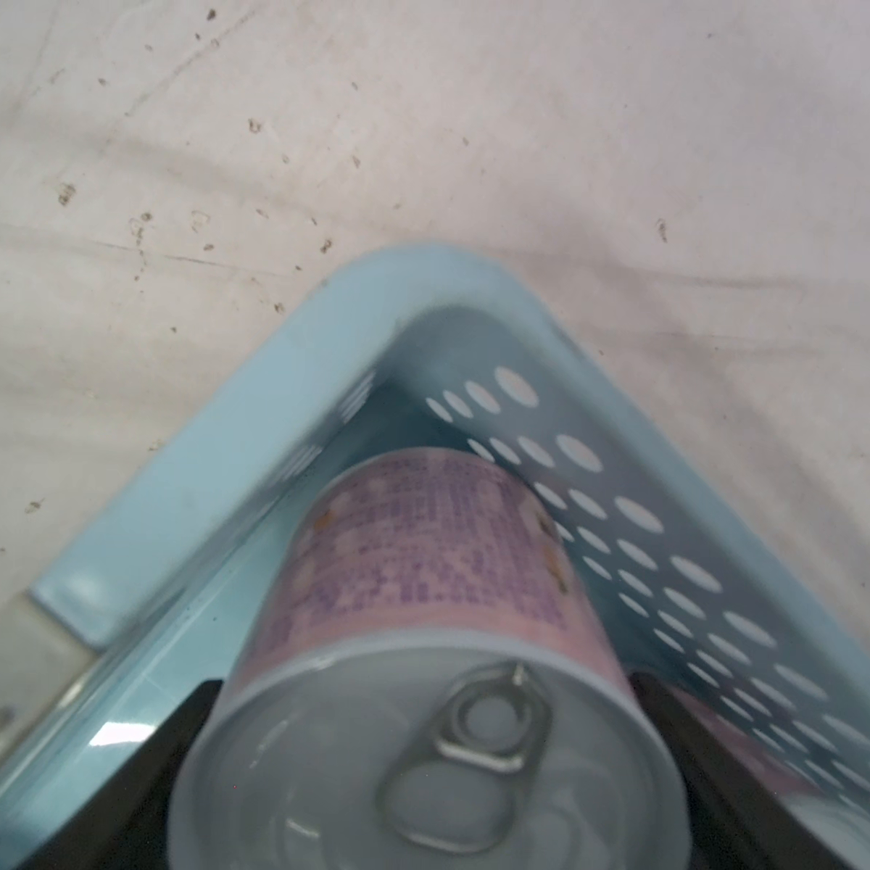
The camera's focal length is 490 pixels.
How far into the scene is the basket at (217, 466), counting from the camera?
5.8 cm.
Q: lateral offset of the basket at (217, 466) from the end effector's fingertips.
Left by 2.5 cm.
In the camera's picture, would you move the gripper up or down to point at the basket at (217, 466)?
Up.
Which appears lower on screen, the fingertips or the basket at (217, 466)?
The fingertips.
